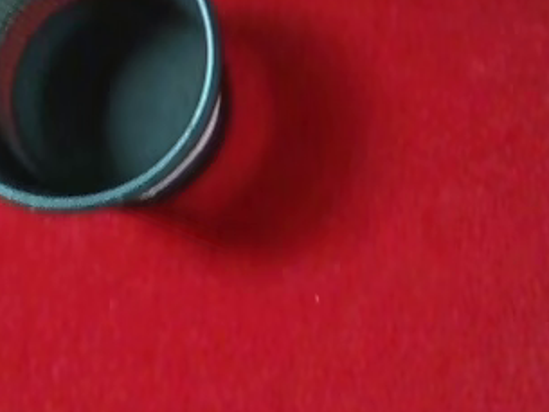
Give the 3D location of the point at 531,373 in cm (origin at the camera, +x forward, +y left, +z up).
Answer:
(39.8, -9.2, -6.0)

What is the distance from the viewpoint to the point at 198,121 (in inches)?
12.19

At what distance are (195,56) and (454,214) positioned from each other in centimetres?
11.2

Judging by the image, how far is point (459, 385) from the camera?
398mm

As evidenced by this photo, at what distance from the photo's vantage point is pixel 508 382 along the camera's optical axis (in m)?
0.398

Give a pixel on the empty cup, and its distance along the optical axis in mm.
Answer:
[72,53], 399 mm

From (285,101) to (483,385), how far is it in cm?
12.6

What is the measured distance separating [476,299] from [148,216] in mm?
124

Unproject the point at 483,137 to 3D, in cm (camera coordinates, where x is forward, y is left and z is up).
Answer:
(40.3, -7.6, 2.5)

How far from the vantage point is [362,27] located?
15.94 inches

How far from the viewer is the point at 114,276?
0.401 m

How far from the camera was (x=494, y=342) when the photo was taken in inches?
15.68

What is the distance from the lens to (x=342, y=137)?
40.3cm

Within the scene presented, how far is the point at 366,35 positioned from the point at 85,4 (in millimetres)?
105

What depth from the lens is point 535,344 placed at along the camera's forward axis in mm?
398
